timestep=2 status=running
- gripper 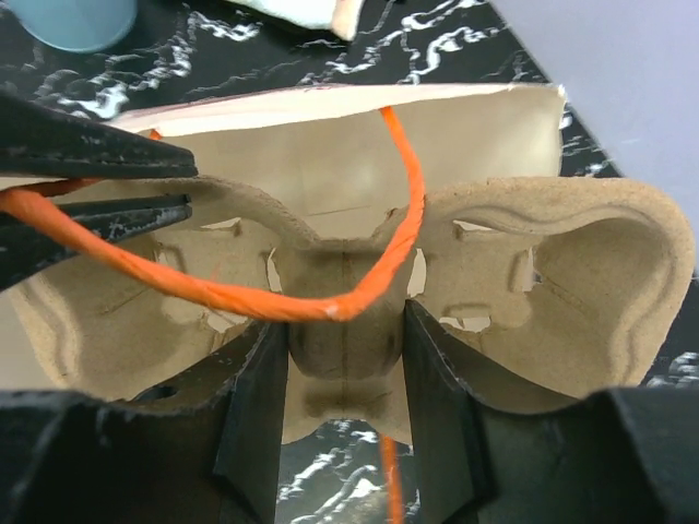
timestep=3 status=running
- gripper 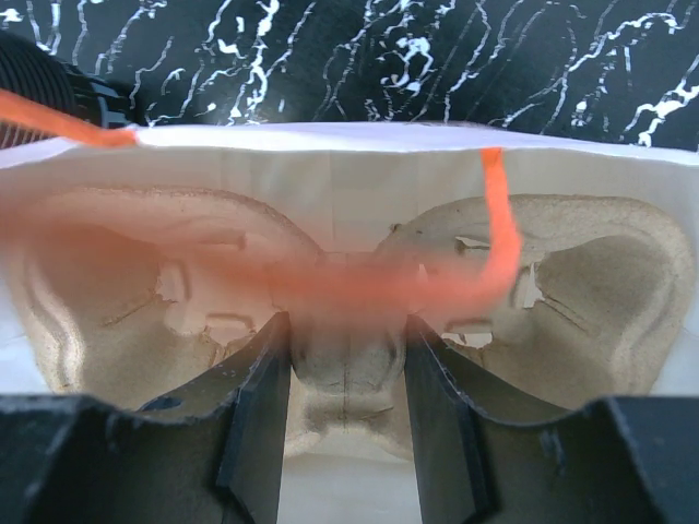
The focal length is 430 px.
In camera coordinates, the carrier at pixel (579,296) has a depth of 5.9 in.
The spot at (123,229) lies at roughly 4.9 in from the camera.
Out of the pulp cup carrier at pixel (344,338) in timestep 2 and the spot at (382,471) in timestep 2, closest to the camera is the pulp cup carrier at pixel (344,338) in timestep 2.
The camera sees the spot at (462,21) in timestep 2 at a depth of 19.5 in.
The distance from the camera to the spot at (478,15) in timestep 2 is 19.7 in.
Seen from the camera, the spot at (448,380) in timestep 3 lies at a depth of 3.4 in.
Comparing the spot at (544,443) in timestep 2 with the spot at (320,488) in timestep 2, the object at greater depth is the spot at (320,488) in timestep 2.
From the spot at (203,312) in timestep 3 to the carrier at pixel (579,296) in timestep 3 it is 5.5 in.
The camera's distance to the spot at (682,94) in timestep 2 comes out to 15.3 in.
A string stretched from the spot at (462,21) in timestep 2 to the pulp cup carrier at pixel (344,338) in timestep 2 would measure 19.5 in.
